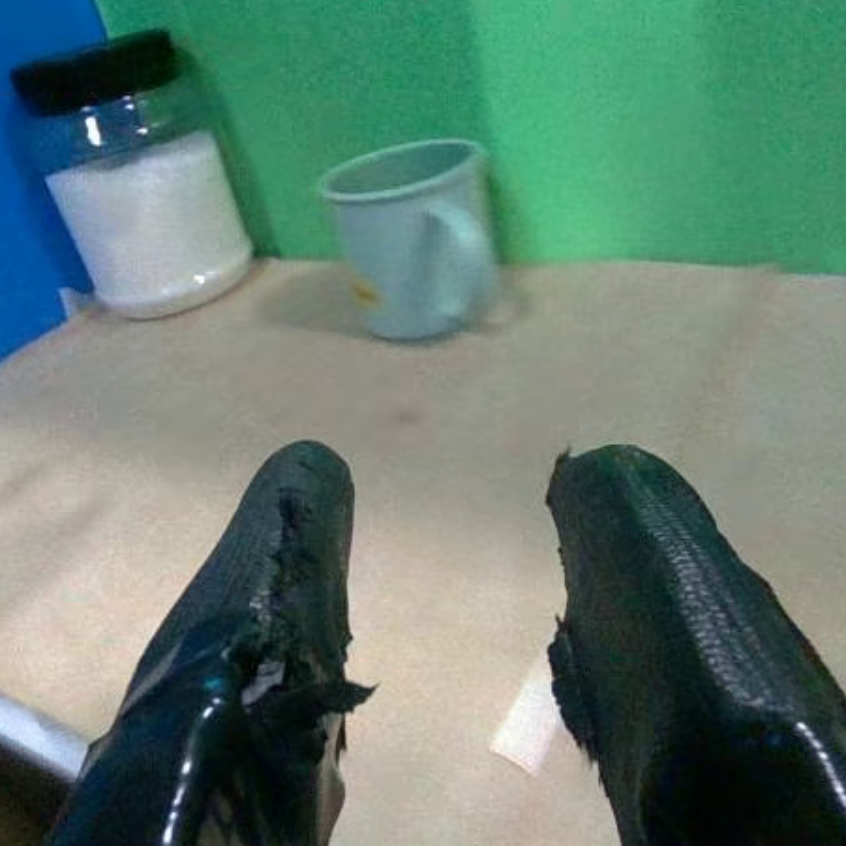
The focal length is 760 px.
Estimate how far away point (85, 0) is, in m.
0.503
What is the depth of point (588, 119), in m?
0.376
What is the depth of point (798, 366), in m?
0.301
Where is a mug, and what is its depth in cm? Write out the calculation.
Pixel: (409, 201)
Opposite edges: (352, 262), (487, 217)
Size in the image = √((487 − 352)² + (262 − 217)²) = 142 px
Actual size ≈ 7.1 cm
Depth = focal length × actual size ÷ size in the image = 760 × 7.1 ÷ 142 = 38.0 cm
